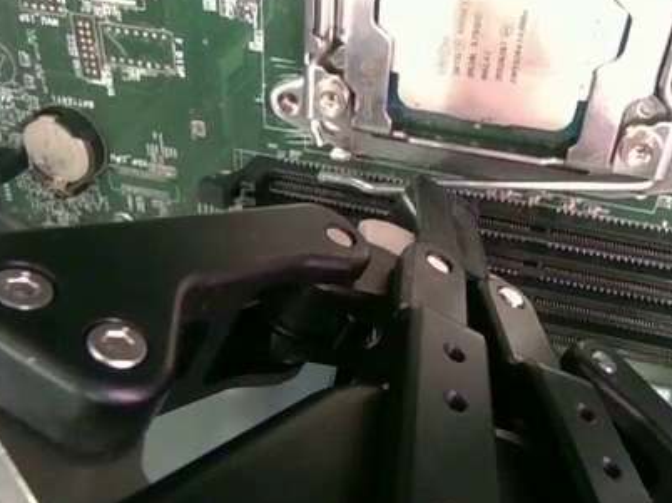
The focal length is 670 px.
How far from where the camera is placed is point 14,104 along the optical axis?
19.2 cm

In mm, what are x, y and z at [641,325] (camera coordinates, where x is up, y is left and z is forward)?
(-19, -79, 165)

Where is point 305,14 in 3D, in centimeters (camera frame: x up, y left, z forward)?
(5.4, 0.7, 15.2)

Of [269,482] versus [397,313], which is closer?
[269,482]

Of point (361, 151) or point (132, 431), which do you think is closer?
point (132, 431)

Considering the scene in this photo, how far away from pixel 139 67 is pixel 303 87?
0.04 metres

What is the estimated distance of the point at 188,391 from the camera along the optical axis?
0.10 m

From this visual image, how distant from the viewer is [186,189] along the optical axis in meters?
0.19

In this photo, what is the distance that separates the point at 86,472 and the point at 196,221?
0.04 metres

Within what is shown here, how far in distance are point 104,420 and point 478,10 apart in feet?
0.34

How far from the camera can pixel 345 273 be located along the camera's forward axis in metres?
0.11

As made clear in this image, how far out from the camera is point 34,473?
0.225 feet

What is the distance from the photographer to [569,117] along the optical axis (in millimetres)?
138

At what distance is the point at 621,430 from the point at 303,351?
0.06 m

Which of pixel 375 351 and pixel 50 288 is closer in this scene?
pixel 50 288

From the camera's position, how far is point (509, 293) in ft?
0.42

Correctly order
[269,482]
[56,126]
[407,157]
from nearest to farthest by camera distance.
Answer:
[269,482]
[407,157]
[56,126]

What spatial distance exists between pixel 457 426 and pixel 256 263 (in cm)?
3.7

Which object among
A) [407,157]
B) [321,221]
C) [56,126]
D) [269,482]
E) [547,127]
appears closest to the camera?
[269,482]

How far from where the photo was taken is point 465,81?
140mm

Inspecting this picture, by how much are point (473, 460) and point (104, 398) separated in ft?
0.13

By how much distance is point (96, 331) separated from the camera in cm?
7.4

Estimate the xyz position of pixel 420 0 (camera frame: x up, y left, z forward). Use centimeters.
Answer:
(5.2, -1.7, 13.5)
